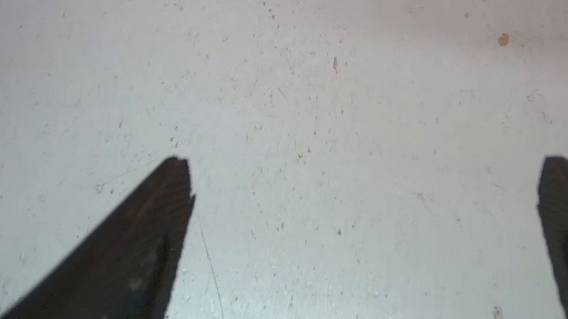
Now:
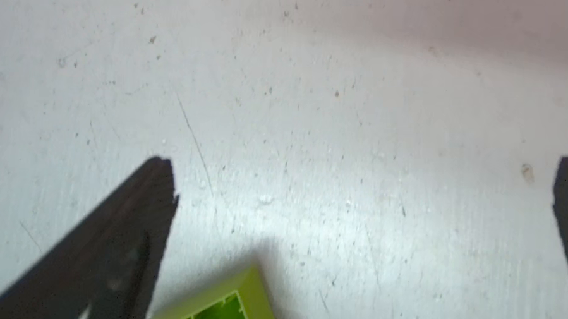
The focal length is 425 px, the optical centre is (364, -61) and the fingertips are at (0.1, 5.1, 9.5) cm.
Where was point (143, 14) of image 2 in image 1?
[177, 147]
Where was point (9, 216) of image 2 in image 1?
out of view
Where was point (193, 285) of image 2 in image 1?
out of view
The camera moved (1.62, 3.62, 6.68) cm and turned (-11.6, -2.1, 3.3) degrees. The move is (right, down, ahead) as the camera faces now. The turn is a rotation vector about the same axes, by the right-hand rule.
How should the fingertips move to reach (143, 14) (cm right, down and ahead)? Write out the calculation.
In image 1: (177, 147)
Lens distortion: small
Corrected for the turn = (177, 147) rotated by (11.6, 2.1, -3.3) degrees = (217, 55)
Parallax in x = 217 - 143 = 74 px
Pixels from centre = 217 - 364 = -147 px
Depth = (focal length · move right - pixels from centre · move ahead) / parallax = (425 · 1.62 - (-147) · 6.68) / 74 = (688.5 - (-981.96)) / 74 = 1670.46 / 74 = 22.6 cm
Right of the camera ≈ -11.7 cm
Down from the camera ≈ 3.7 cm
Offset = (right, down, depth) - fingertips = (-11.7, 3.7, 22.6) - (0.1, 5.1, 9.5) = (-11.8, -1.4, 13.1) cm
Would the fingertips close on that exact spot? no
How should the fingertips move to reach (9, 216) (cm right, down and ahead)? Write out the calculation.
In image 1: out of view, so can't triangulate
Depth ≈ 22.3 cm
Right of the camera ≈ -18.7 cm
Down from the camera ≈ 13.6 cm
Offset = (right, down, depth) - fingertips = (-18.7, 13.6, 22.3) - (0.1, 5.1, 9.5) = (-18.8, 8.5, 12.8) cm
Would the fingertips close on that exact spot? no
